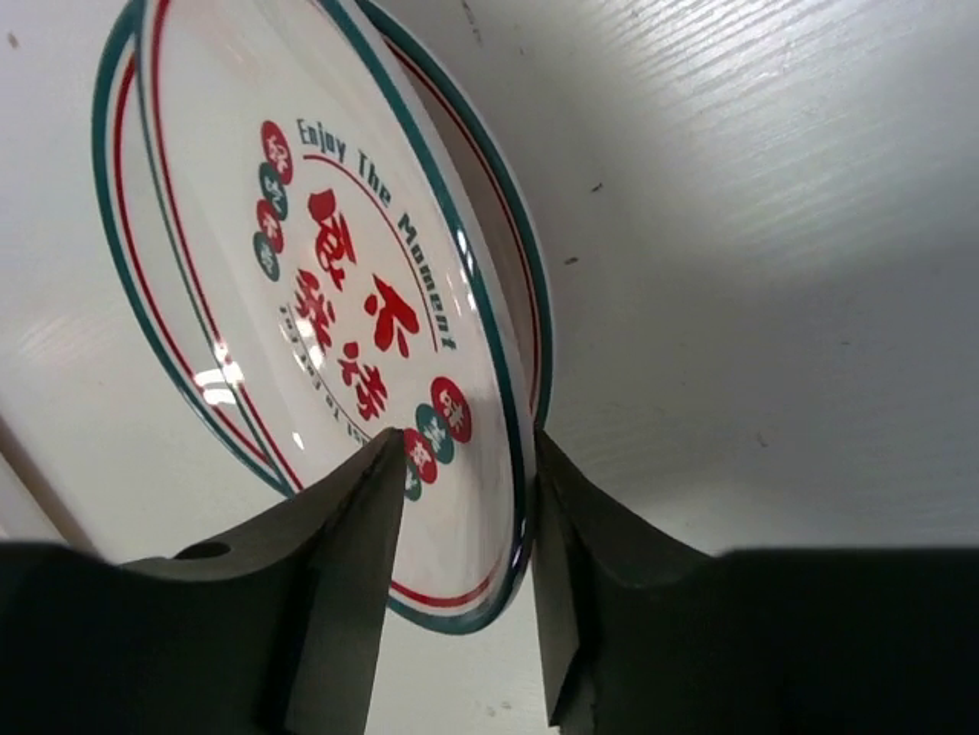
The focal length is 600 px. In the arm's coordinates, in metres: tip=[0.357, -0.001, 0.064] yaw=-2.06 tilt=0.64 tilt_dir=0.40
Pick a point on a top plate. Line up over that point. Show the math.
Top plate: pixel (335, 308)
Going straight down, the gripper lands at: (468, 439)
Offset right in the picture ~ -0.062 m
Offset up in the picture ~ 0.015 m
Picture right, in the arm's axes = (cos(yaw), sin(yaw)) = (cos(-2.06), sin(-2.06)) = (-0.470, -0.883)
Picture up, in the arm's axes = (-sin(yaw), cos(yaw)) = (0.883, -0.470)
Move = offset right * picture right + offset up * picture up = -0.062 * (-0.470, -0.883) + 0.015 * (0.883, -0.470) = (0.042, 0.048) m
New position = tip + move = (0.357, -0.001) + (0.042, 0.048) = (0.399, 0.047) m
Distance to move = sqrt(0.042**2 + 0.048**2) = 0.064 m
Already lined up (within 0.02 m)? 0.064 >= 0.02, so no
